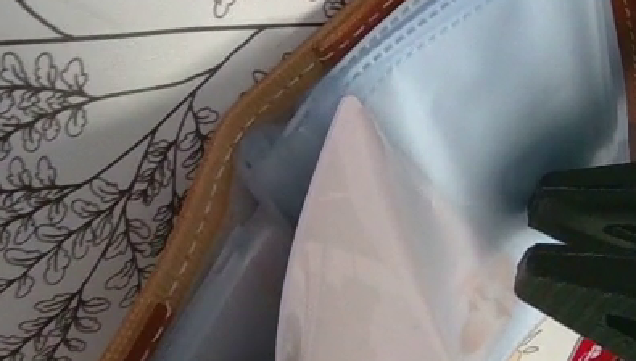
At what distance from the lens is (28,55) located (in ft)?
0.260

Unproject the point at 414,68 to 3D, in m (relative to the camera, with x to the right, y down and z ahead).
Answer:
(0.015, -0.017, 0.108)

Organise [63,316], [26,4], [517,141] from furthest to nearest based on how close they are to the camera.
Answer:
[517,141]
[63,316]
[26,4]

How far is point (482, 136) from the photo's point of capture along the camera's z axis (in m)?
0.124

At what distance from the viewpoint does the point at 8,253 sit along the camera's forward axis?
0.090 metres

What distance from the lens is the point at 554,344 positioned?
0.641ft

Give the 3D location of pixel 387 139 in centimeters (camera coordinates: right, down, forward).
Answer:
(1.0, -0.6, 10.9)

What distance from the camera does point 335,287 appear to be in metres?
0.111

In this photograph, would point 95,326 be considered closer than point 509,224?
Yes

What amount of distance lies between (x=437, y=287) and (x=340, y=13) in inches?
2.16

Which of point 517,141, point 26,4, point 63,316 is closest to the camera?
point 26,4

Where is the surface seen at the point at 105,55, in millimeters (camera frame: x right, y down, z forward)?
(-27, -16, 85)

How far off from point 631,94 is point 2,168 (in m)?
0.124

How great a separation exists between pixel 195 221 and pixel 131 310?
0.018 m

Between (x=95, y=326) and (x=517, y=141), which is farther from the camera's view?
(x=517, y=141)

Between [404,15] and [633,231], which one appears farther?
[633,231]

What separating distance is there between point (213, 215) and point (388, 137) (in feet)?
0.098

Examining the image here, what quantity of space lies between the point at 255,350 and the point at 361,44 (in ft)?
0.162

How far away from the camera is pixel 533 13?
11.6 cm

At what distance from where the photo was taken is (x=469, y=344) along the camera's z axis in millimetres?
145

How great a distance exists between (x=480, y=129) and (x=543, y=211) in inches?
1.10

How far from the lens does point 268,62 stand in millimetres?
99

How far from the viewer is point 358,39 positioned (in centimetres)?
10.3
